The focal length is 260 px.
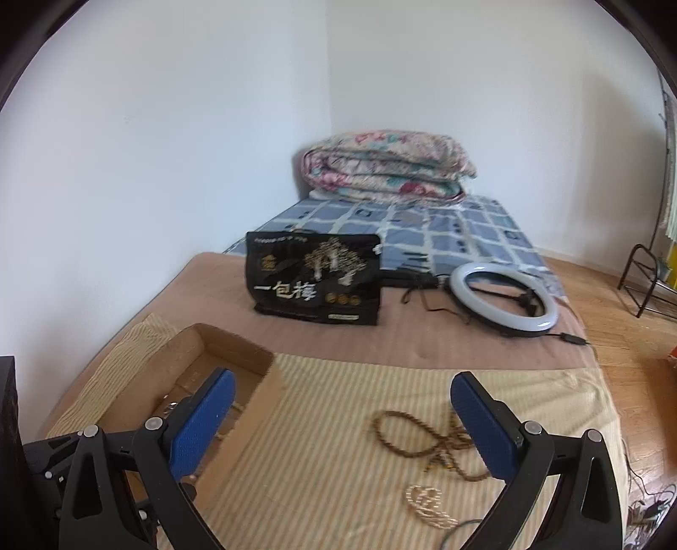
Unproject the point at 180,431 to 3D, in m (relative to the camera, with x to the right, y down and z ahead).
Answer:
(-0.049, 0.042, 0.061)

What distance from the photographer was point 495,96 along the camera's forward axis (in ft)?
3.090

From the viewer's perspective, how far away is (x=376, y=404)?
1.002 feet

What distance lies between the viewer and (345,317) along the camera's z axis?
0.427m

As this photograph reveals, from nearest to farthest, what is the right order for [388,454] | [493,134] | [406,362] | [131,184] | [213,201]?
[388,454]
[406,362]
[131,184]
[213,201]
[493,134]

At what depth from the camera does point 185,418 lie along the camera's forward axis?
2.63 inches

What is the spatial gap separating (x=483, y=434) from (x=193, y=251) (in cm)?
75.1

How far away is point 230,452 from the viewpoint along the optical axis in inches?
8.71

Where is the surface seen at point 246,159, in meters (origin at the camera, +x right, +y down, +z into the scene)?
(-0.321, -0.455, 0.758)

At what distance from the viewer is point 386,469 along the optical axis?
0.234 m

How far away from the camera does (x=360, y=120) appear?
50.23 inches

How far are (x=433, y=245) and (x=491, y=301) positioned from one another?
1.025 ft

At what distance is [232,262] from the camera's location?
62.8 cm

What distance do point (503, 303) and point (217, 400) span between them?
1.737 feet

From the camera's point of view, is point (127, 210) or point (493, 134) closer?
point (127, 210)

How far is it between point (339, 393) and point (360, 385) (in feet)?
0.100

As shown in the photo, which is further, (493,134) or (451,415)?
(493,134)
